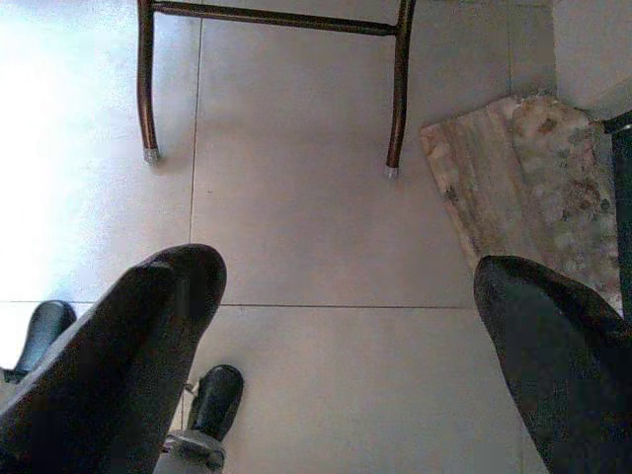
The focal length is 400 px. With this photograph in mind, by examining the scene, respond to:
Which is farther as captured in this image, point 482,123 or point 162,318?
point 482,123

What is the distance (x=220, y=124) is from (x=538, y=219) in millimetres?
562

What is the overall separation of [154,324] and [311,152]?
0.612 meters

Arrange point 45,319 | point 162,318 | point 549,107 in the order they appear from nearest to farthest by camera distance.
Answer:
point 162,318, point 45,319, point 549,107

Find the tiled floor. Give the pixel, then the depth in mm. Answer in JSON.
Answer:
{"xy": [297, 227], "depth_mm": 647}

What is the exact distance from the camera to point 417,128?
2.283ft

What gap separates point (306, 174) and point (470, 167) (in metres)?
0.285

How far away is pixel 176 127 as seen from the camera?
64.9 cm

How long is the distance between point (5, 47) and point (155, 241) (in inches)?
16.05

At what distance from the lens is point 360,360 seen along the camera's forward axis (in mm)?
635

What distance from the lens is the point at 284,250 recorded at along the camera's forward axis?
64.2 cm

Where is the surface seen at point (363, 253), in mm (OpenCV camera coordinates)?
(79, 39, 657)

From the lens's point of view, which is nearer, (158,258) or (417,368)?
(158,258)

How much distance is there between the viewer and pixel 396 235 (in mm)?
668

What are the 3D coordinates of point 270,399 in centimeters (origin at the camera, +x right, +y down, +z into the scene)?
(-7.1, 26.4, 61.5)

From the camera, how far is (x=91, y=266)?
0.610 m

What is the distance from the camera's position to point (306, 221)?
0.650 metres

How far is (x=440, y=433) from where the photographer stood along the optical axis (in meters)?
0.632
